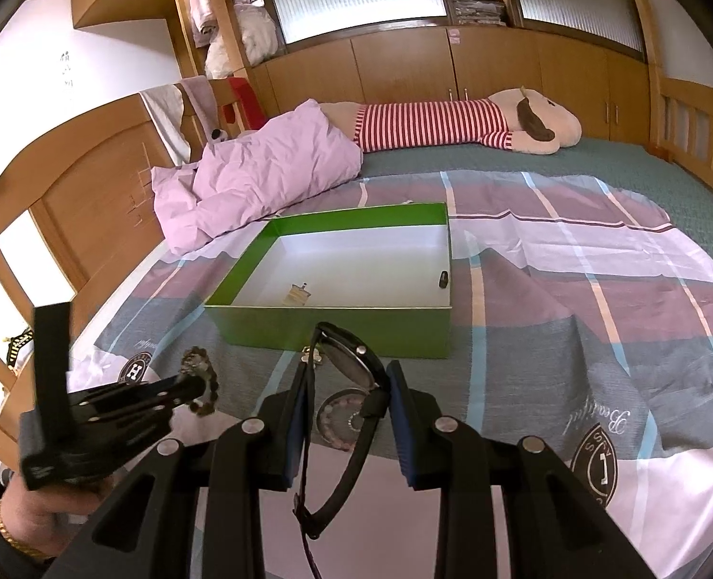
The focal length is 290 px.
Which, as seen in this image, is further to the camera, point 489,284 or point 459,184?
point 459,184

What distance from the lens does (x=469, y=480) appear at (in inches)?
2.01

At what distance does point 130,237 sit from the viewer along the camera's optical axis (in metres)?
0.563

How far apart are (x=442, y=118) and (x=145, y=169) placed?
91.8cm

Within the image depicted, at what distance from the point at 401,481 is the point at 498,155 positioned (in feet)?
2.776

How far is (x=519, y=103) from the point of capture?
71.0 centimetres

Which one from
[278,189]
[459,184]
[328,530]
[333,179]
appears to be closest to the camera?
[328,530]

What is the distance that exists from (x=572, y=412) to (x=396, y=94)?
1.200 metres

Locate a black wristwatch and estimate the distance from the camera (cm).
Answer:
(350, 361), 12.4 cm

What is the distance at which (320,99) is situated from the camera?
1.048 meters

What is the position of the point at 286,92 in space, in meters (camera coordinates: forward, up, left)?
(1.038, 0.854, 0.296)

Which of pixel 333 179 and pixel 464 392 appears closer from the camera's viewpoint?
pixel 464 392

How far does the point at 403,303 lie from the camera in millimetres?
347

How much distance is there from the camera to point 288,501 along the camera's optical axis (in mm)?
195

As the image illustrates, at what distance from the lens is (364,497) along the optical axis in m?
0.191

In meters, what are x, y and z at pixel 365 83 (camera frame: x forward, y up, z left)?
(0.977, 0.834, -0.040)

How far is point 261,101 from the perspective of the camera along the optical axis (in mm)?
1065

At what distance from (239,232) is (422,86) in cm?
92.1
